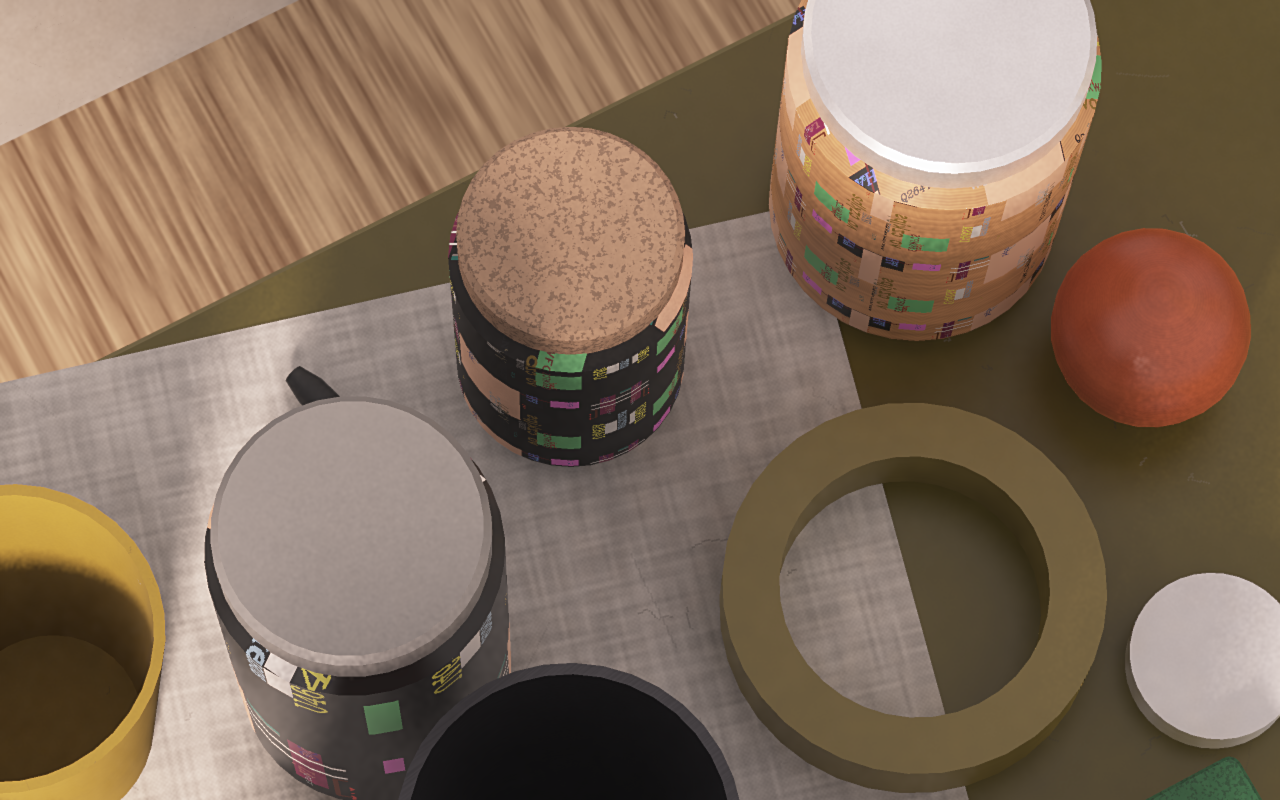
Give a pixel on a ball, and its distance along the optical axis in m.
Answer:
(1150,327), 1.150 m

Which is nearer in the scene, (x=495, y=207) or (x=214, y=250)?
(x=495, y=207)

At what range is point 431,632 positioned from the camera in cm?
102.3

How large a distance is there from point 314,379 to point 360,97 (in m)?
0.766

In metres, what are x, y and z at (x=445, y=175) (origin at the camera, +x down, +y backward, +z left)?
(-0.105, -1.931, 0.091)

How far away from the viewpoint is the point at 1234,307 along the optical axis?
3.809 ft

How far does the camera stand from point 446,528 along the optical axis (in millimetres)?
1031

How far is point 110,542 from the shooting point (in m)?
1.086

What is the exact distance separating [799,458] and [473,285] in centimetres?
12.6

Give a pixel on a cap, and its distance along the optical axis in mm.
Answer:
(1207, 660), 1166 mm

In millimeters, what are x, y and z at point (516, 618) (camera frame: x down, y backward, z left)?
(62, -1178, 35)

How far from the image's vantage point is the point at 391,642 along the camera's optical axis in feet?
3.351

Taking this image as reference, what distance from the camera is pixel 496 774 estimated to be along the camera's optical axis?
3.631ft

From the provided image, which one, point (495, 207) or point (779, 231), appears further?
point (779, 231)

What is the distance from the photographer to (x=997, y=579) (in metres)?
1.184

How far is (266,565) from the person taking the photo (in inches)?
40.43

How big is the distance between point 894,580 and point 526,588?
10.5 centimetres

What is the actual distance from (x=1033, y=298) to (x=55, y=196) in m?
0.815

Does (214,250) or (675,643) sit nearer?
(675,643)
